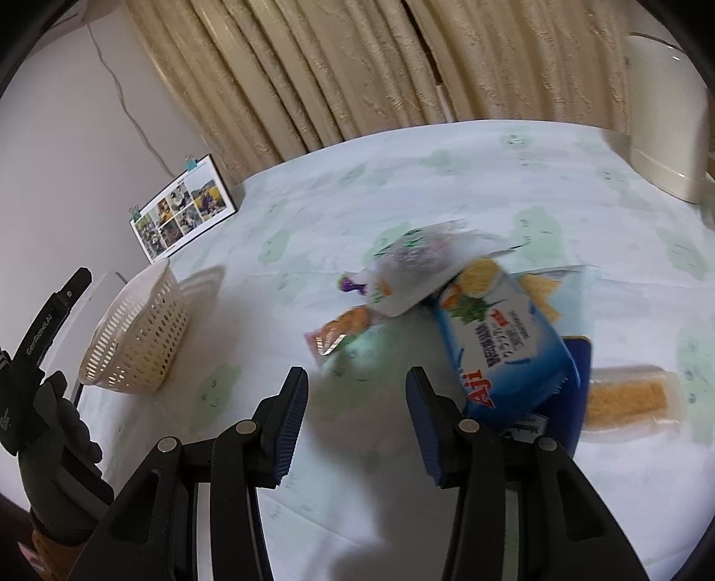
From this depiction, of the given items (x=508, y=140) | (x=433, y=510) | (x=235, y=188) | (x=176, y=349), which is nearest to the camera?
(x=433, y=510)

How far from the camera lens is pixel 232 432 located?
0.072 meters

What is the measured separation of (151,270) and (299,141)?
824mm

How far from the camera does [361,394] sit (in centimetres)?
14.7

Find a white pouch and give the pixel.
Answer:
(410,278)

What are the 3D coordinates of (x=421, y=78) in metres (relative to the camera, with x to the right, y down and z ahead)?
(0.181, -0.620, 0.549)

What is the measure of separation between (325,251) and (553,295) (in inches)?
7.88

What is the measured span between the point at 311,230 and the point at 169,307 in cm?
18.0

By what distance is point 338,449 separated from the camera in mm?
130

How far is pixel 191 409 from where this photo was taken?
188 millimetres

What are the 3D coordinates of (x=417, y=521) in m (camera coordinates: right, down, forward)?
(0.027, 0.096, 0.091)

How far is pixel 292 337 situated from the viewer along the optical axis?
0.651 feet

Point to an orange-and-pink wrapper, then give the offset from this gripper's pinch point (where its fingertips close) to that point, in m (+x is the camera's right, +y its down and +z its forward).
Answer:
[339, 331], offset (-0.011, -0.020, 0.041)

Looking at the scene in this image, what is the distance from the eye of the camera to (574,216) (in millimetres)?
166

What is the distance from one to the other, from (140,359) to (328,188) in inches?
12.79

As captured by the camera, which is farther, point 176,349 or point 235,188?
point 235,188

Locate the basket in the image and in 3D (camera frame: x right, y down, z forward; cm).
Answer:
[139,339], at (-19.7, 3.2, 19.2)

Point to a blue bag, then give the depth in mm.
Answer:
(504, 349), 100 mm

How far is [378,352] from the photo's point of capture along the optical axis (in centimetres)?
16.2

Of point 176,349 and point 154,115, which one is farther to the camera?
point 154,115

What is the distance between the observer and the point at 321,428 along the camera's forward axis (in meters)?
0.142
